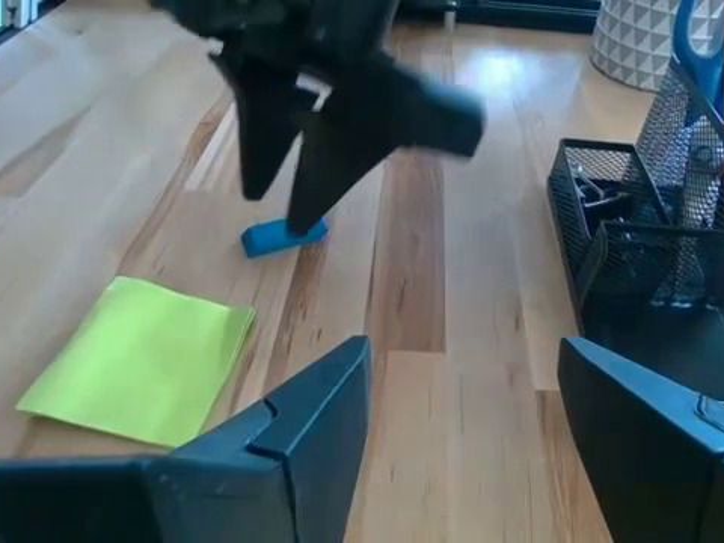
Prompt: Is the scissors seen at (703,65) left or right of the robot hand?
Response: Going by the photo, right.

Prompt: Tool tip moves 0.099 m along its heading. Still short of the organizer seen at (703,302) afterwards? True or false?
Response: true

Prompt: How should I move, left or right, to get my gripper in line with the organizer seen at (703,302)?
Response: Right, I think.

Prompt: Would moving the gripper 0.4 m in its pointing direction leave it still before the scissors seen at (703,65)? True or false?
Response: false

